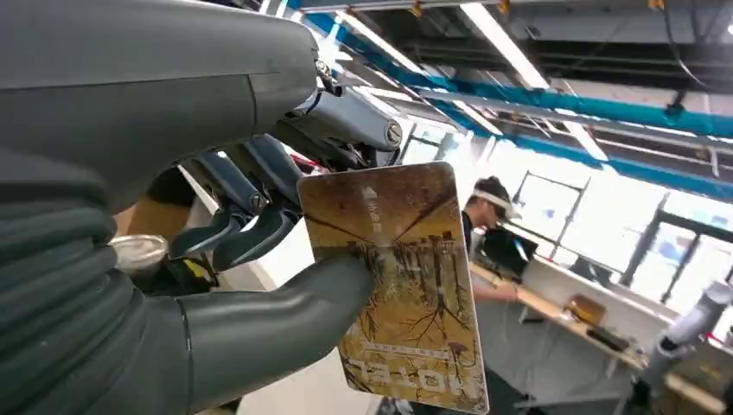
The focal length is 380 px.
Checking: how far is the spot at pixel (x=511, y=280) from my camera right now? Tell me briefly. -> About 9.2 ft from the camera.
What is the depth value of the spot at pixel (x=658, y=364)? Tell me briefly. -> I'd say 5.0 ft.
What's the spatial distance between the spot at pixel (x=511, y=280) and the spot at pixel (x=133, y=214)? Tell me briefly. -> Roughly 8.5 ft in a straight line.
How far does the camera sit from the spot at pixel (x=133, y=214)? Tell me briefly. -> 2.9 ft from the camera.
